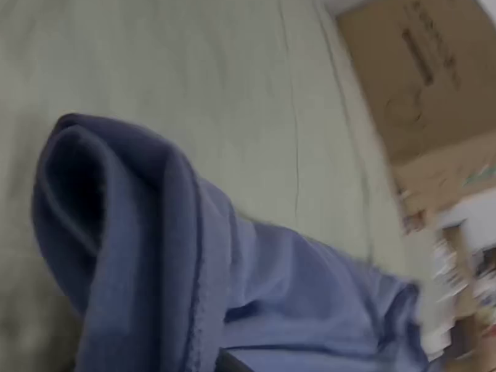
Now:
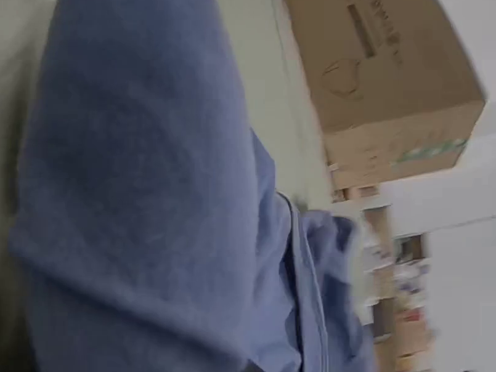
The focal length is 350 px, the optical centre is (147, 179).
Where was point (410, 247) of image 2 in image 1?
[492, 257]
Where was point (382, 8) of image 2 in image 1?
[435, 28]
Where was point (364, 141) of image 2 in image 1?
[432, 168]
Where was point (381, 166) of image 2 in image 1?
[451, 188]
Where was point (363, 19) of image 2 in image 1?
[419, 43]
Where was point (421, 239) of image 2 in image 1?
out of view
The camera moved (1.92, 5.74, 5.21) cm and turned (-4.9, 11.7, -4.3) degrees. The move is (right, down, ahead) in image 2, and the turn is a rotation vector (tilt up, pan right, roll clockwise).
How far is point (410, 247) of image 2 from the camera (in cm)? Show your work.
In image 1: (492, 257)
Lens distortion: too large to triangulate
Depth by eye ≈ 247.6 cm
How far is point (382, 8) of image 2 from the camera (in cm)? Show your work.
In image 1: (435, 28)
Lens distortion: too large to triangulate
Depth by eye ≈ 82.0 cm
